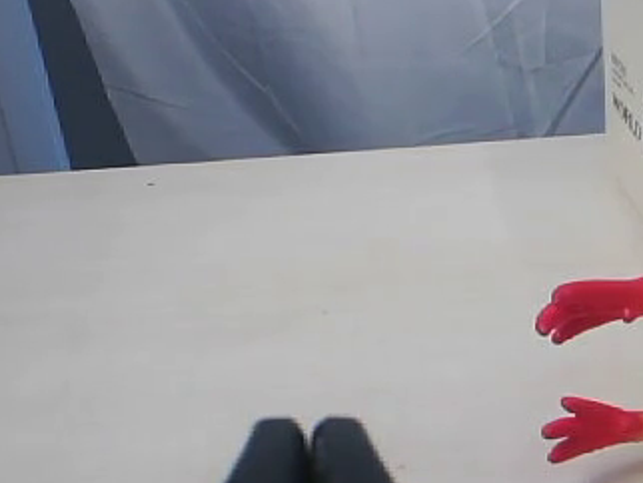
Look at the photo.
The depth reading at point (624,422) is 14.9 in.
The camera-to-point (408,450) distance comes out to 16.3 in.
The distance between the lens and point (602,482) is 15.3 in.
